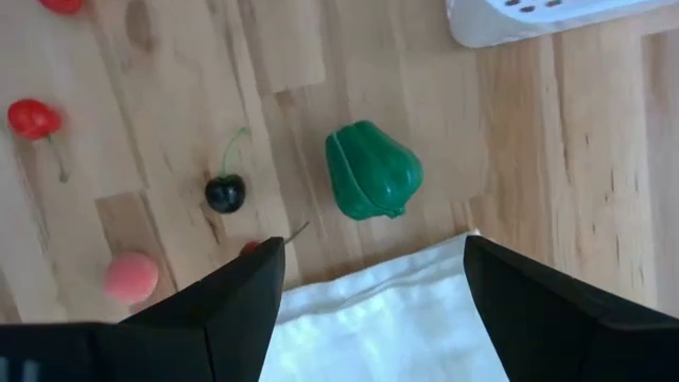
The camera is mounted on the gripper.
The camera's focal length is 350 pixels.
Looking at the dark cherry seen at <225, 193>, how wide is it? Report lengths in mm.
About 24 mm

Width of the green pepper please. Report lengths in mm.
About 49 mm

closer one? the red cherry seen at <32, 119> / the green pepper
The green pepper

